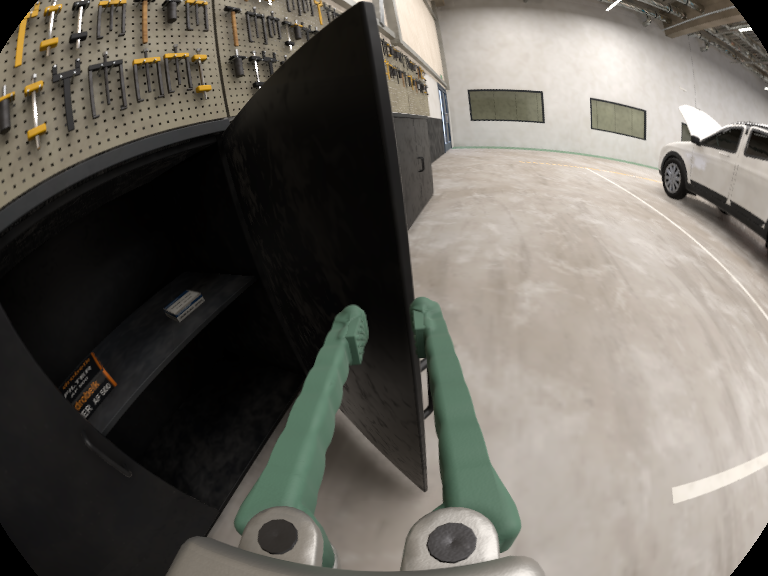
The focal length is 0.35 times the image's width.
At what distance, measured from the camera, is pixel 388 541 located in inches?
17.95

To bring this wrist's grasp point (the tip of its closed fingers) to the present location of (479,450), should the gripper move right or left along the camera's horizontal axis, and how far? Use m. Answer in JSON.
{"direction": "right", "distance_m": 0.021}

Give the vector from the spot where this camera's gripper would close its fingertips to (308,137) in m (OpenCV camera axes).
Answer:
(-0.071, -0.157, 0.041)

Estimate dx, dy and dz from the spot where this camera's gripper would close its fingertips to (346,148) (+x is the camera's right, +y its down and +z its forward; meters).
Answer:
(-0.031, -0.124, 0.009)

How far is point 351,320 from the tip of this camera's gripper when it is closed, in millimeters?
27

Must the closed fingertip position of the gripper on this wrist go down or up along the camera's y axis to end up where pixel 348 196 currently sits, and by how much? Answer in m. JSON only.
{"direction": "up", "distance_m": 0.095}

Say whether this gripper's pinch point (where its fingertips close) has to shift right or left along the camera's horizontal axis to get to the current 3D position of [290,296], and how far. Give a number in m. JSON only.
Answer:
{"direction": "left", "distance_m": 0.202}

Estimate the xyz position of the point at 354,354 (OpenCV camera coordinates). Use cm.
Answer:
(-1.6, 3.5, 14.0)

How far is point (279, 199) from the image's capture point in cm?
34.3

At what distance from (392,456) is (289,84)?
712mm

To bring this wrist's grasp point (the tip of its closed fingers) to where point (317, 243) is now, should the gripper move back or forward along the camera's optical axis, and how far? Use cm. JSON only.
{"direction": "forward", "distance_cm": 13.1}

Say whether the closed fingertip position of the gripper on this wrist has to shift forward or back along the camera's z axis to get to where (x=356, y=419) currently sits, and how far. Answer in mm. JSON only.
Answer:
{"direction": "forward", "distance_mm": 485}

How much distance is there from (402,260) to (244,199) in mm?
504

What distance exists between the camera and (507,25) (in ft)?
17.624

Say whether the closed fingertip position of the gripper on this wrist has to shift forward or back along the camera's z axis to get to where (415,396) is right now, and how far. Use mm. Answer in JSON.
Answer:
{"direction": "forward", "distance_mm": 117}

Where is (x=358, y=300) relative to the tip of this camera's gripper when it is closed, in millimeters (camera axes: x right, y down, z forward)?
(-30, -8, 113)

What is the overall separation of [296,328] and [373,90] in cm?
62.9

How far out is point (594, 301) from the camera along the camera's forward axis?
1.045m

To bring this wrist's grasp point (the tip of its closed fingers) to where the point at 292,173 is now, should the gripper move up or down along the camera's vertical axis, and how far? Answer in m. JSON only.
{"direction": "up", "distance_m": 0.149}

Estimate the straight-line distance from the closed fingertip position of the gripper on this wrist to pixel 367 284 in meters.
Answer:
0.086
